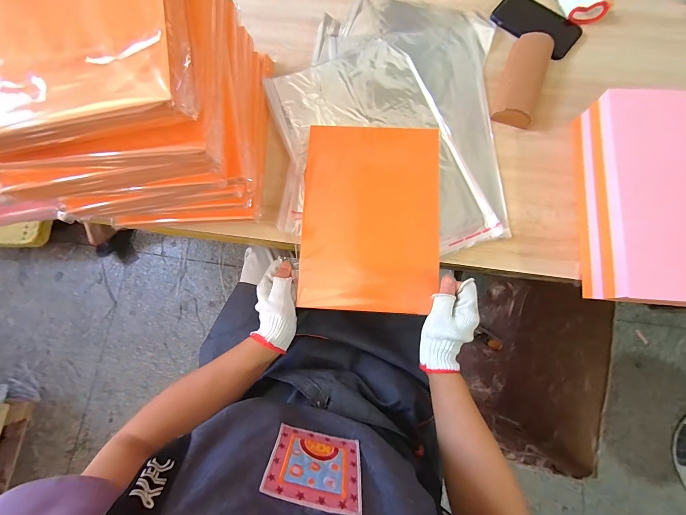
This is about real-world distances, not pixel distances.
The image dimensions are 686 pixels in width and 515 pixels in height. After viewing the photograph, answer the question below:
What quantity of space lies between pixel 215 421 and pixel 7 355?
4.896 ft

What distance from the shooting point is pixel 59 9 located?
0.782 ft

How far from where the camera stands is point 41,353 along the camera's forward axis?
1.162 metres

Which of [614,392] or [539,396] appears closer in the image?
[539,396]

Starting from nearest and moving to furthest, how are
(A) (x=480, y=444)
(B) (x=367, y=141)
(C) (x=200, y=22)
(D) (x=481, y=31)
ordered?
(C) (x=200, y=22) → (A) (x=480, y=444) → (B) (x=367, y=141) → (D) (x=481, y=31)

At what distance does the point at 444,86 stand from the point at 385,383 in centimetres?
52.6

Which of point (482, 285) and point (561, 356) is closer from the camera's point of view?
point (561, 356)

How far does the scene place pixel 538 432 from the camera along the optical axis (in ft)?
3.018

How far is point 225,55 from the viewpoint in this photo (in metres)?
0.370

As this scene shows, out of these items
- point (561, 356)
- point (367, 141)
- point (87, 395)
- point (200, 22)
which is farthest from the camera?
point (87, 395)

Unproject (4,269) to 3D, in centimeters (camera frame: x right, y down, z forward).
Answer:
(-136.6, 4.9, 118.7)

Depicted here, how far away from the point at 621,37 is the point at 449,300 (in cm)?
62.5

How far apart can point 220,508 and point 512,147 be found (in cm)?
58.7

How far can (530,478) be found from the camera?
3.923ft

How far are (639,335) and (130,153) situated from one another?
191.3 cm

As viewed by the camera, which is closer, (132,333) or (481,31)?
(481,31)

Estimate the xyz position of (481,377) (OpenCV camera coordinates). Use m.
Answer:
(0.545, 0.471, 1.152)

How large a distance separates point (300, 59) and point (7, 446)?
5.439ft

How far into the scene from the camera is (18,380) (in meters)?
1.124

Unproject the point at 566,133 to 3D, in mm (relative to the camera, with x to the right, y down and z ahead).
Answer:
(379, -211, 499)

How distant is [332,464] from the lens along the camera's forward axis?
0.261 m

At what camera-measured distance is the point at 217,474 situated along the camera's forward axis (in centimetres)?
22.3

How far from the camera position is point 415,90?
52.2 cm
